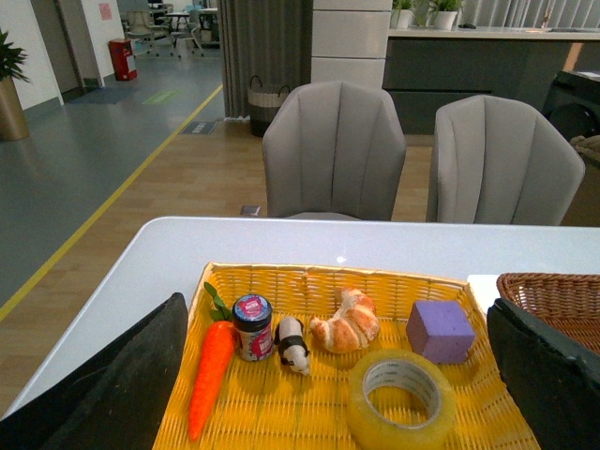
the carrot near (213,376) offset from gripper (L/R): left by 107 mm
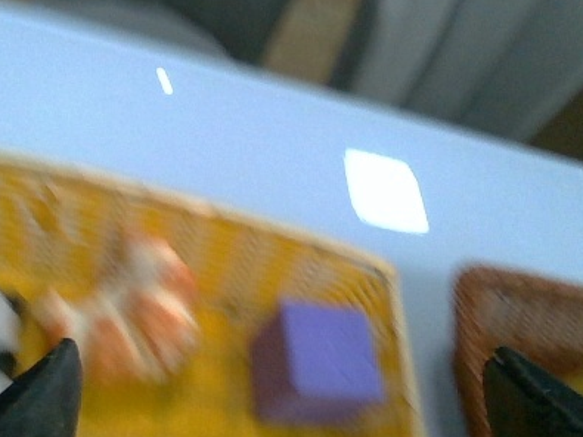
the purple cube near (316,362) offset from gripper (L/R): right by 45 mm
